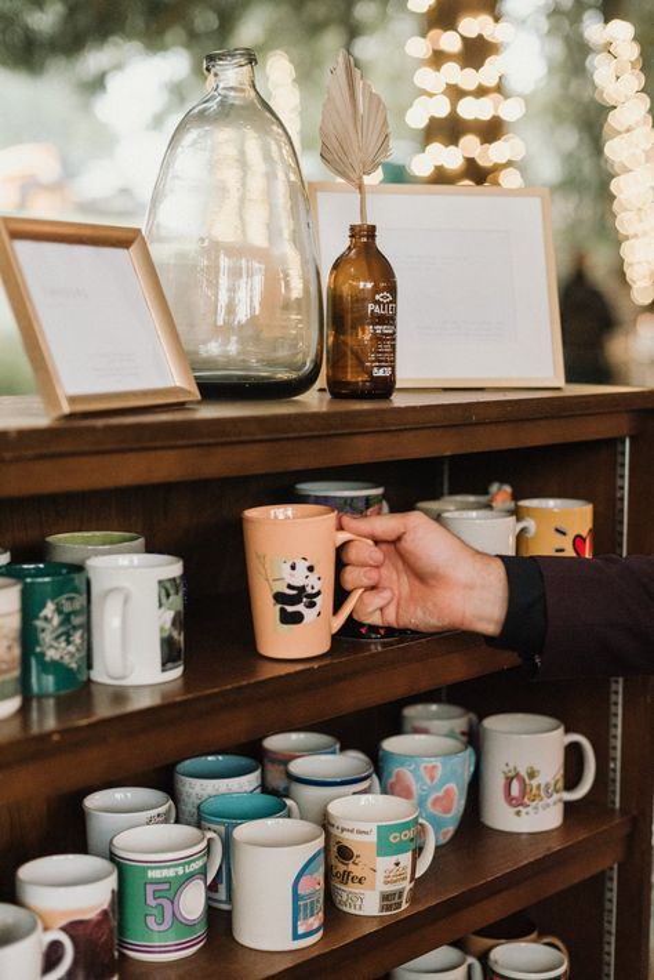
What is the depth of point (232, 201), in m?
1.279
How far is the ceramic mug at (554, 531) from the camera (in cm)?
153.6
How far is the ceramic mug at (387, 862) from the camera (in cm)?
130.2
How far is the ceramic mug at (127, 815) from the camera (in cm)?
130.7
